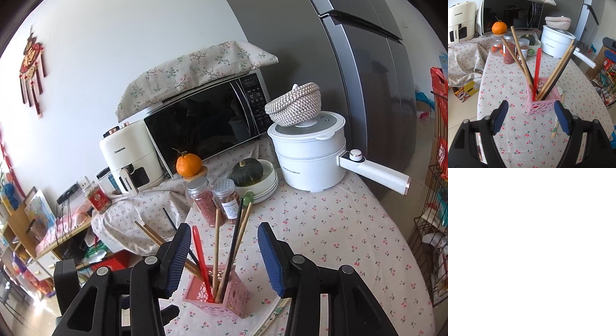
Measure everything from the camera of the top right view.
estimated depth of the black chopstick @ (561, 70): 188 millimetres
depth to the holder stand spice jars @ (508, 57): 342 millimetres
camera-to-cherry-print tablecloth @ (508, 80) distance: 311 millimetres
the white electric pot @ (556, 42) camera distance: 403 millimetres
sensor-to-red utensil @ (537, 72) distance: 187 millimetres
